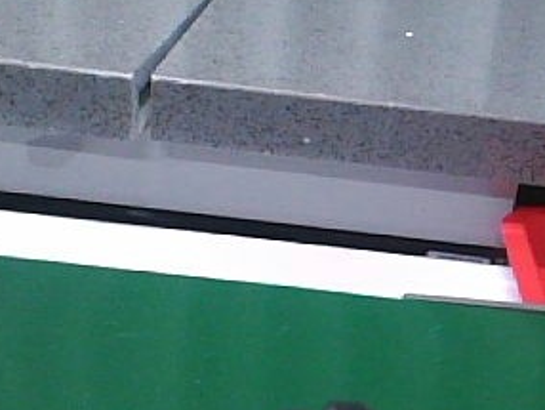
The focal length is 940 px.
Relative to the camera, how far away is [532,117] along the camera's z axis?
0.511 meters

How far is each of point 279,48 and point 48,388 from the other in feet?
1.109

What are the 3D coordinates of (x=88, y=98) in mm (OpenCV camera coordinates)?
(-102, -59, 529)

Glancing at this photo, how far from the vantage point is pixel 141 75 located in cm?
53.7

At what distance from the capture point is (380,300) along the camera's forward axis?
37.2cm

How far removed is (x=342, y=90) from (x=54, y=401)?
0.282 m

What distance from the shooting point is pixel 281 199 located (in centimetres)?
56.1

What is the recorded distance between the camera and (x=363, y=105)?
0.514m

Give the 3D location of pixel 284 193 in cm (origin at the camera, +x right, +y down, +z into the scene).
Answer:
(0.7, -0.7, 56.0)

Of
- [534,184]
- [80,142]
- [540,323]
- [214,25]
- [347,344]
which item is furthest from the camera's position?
[214,25]

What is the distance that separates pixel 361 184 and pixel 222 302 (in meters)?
0.203

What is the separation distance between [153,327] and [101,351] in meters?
0.023

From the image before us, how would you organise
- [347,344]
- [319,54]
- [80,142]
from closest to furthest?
[347,344], [80,142], [319,54]

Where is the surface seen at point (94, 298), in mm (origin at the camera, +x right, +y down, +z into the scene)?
(-68, 36, 360)

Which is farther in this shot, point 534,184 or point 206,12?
point 206,12

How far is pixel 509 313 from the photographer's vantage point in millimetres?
370

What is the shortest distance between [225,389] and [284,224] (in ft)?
0.861

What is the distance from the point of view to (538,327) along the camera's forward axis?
36.3 cm

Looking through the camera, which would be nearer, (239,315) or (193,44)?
(239,315)

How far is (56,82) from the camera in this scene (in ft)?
1.729

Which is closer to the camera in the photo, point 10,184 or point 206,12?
point 10,184

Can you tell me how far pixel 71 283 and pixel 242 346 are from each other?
0.077 metres

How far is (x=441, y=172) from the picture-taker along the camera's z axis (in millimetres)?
526
